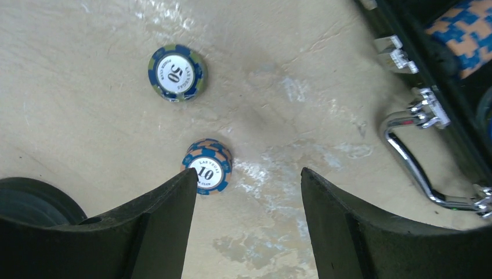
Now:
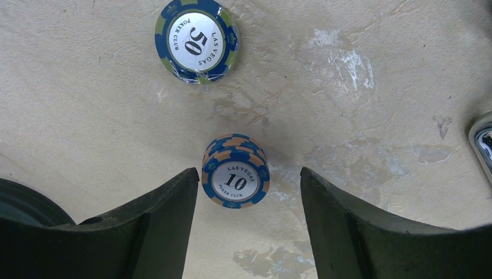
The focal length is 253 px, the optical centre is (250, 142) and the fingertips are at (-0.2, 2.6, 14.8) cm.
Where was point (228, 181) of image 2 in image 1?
[200, 172]
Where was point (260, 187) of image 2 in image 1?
[223, 178]
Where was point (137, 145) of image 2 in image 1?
[136, 149]
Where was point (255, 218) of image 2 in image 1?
[228, 207]
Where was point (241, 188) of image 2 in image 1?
[209, 178]
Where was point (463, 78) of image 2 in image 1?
[367, 92]
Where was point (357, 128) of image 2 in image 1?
[298, 132]
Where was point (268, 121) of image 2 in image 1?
[231, 128]
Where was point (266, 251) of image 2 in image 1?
[239, 237]
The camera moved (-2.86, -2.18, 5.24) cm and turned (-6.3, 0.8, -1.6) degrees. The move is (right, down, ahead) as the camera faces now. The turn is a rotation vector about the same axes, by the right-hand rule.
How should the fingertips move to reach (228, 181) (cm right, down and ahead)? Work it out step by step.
In image 1: (200, 172)
Lens distortion: small
Without the rotation = (200, 172) rotated by (6.3, -0.8, 1.6) degrees = (196, 143)
Shift in y = 143 - 181 = -38 px
Pixels from centre = 143 - 142 = 1 px
Depth = (focal length * move down - pixels from centre * move ahead) / shift = (253 * (-2.18) - 1 * 5.24) / (-38) = (-551.54 - 5.24) / (-38) = -556.78 / (-38) = 14.7 cm
Right of the camera = (x - centre x) * depth / focal length = (228 - 250) * 14.7 / 253 = -1.3 cm
Down from the camera = (y - centre y) * depth / focal length = (181 - 142) * 14.7 / 253 = 2.3 cm
From the fingertips = (right, down, depth) - fingertips = (-1.3, 2.3, 14.7) - (-0.2, 2.6, 14.8) = (-1.1, -0.3, -0.1) cm
Would the fingertips close on that exact spot? yes
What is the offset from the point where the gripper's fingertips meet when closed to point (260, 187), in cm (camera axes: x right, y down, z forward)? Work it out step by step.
In image 1: (223, 178)
Lens distortion: small
Without the rotation = (223, 178) rotated by (6.3, -0.8, 1.6) degrees = (219, 149)
Shift in x = 219 - 260 = -41 px
Pixels from centre = 219 - 250 = -31 px
Depth = (focal length * move right - pixels from centre * move ahead) / shift = (253 * (-2.86) - (-31) * 5.24) / (-41) = (-723.58 - (-162.44)) / (-41) = -561.14 / (-41) = 13.7 cm
Right of the camera = (x - centre x) * depth / focal length = (260 - 250) * 13.7 / 253 = 0.5 cm
Down from the camera = (y - centre y) * depth / focal length = (187 - 142) * 13.7 / 253 = 2.4 cm
From the fingertips = (right, down, depth) - fingertips = (0.5, 2.4, 13.7) - (-0.2, 2.6, 14.8) = (0.7, -0.2, -1.1) cm
Would the fingertips close on that exact spot? yes
